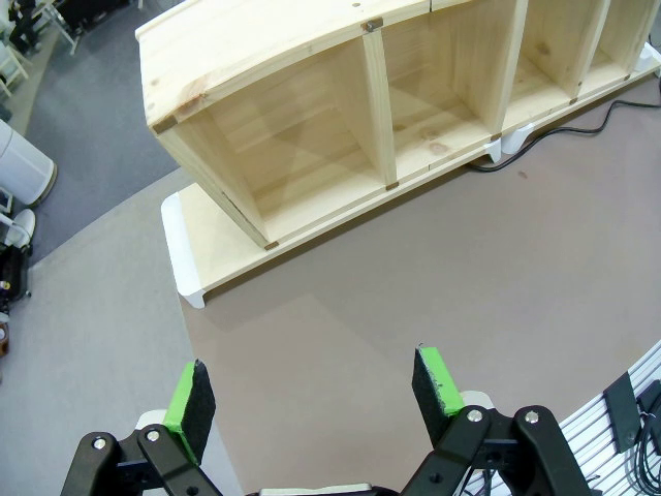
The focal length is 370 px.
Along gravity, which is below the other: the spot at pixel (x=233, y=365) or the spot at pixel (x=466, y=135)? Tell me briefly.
It's the spot at pixel (x=233, y=365).
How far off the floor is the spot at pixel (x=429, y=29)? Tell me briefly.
It's 0.163m up.
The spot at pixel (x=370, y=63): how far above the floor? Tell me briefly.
Its height is 0.288m.
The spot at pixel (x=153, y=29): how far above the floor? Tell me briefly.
It's 0.339m up.
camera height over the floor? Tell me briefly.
It's 0.518m up.
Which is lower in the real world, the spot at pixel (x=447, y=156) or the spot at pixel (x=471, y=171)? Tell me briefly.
It's the spot at pixel (x=471, y=171).
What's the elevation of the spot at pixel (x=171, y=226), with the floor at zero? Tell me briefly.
It's 0.048m up.
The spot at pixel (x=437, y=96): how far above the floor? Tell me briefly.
It's 0.068m up.
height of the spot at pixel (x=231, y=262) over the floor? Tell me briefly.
It's 0.049m up.
